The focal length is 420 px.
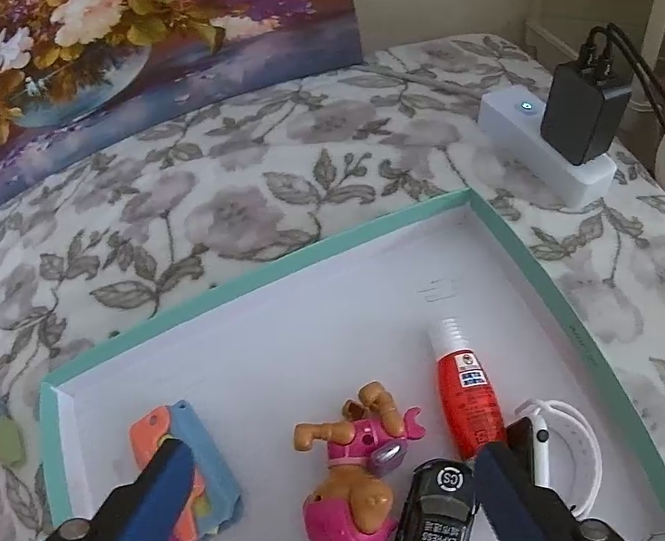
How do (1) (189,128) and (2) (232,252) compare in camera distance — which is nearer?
(2) (232,252)

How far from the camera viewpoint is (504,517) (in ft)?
0.25

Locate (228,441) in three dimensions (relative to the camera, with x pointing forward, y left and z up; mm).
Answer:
(202, 55, -89)

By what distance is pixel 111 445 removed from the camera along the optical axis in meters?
0.21

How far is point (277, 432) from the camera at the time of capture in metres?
0.20

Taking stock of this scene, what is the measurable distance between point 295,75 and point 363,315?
28.4 cm

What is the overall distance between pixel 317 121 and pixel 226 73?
0.12 metres

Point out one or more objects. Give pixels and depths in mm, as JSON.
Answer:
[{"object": "red glue bottle", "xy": [464, 398], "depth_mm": 180}, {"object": "black charger", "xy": [585, 110], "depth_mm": 218}, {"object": "black toy car", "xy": [429, 538], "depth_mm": 140}, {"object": "pink-helmeted toy dog", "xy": [357, 486], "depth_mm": 149}, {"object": "orange-and-blue toy cutter", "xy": [213, 468], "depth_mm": 177}, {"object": "white power strip", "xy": [547, 146], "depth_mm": 266}]

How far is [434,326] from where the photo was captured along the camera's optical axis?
0.704 feet

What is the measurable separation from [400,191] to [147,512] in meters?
0.26

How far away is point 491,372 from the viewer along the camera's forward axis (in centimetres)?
20.6

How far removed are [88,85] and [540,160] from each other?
41.3cm

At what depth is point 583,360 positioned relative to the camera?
0.19 metres

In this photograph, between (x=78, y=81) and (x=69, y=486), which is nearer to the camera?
(x=69, y=486)

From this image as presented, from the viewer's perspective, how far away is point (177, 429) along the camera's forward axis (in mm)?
189

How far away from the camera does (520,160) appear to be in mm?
294

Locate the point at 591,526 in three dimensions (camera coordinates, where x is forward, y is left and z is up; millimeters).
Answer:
(59, -52, -48)
